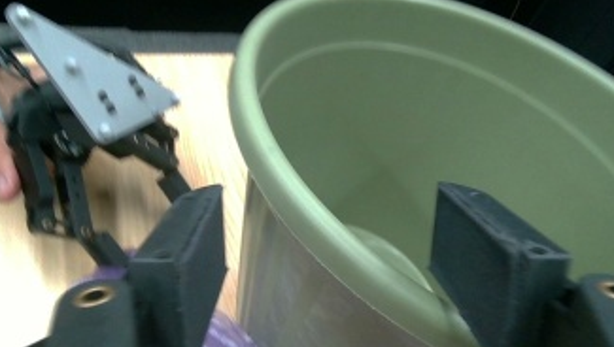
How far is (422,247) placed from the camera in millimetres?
273

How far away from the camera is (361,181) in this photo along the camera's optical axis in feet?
0.883

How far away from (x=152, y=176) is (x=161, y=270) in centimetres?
29.9

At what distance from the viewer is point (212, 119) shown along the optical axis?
1.349 ft

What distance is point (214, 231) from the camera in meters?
0.089

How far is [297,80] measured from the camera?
0.693 feet

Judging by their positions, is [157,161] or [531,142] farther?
[157,161]

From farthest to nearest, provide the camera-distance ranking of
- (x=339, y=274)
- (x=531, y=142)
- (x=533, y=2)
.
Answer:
1. (x=533, y=2)
2. (x=531, y=142)
3. (x=339, y=274)

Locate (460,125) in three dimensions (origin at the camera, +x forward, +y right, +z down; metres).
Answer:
(0.244, 0.090, -0.028)

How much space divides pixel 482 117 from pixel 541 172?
43 mm

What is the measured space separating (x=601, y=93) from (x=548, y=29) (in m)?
1.448

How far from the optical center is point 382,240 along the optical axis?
0.285m

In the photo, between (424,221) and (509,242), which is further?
(424,221)

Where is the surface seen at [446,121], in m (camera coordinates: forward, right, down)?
(0.245, 0.082, -0.031)

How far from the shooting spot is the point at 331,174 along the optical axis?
0.260m

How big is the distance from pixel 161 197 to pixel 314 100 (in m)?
0.175

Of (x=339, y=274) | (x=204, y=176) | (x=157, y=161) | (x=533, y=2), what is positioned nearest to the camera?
(x=339, y=274)

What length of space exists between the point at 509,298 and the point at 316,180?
188 mm

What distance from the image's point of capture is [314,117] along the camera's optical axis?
0.232 m

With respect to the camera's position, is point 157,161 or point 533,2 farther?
point 533,2

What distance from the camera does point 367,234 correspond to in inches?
11.22

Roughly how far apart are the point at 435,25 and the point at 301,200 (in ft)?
0.494

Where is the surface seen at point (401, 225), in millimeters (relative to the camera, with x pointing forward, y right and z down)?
(276, 63, 35)
